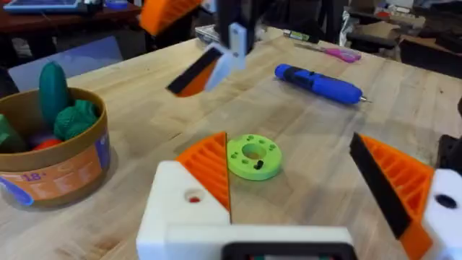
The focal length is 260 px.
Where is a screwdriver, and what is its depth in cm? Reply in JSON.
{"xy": [330, 87], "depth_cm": 57.6}
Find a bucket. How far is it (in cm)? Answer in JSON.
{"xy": [52, 175], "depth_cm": 28.3}
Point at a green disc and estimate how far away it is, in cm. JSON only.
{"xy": [254, 152], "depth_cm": 42.6}
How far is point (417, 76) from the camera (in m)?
0.76
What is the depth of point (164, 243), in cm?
12.3
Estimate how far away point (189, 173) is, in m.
0.17
